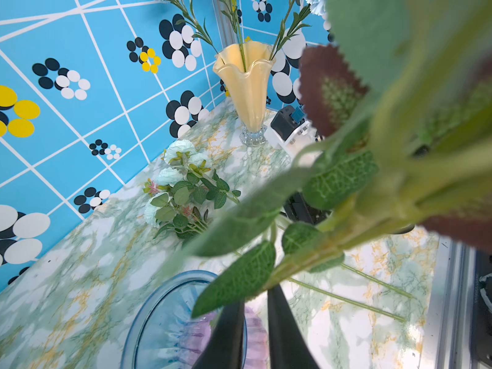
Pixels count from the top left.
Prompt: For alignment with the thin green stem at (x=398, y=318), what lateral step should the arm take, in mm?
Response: 233 to the right

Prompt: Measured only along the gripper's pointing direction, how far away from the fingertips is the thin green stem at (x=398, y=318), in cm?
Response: 13.2

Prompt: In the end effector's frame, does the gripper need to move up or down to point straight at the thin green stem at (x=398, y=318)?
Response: down

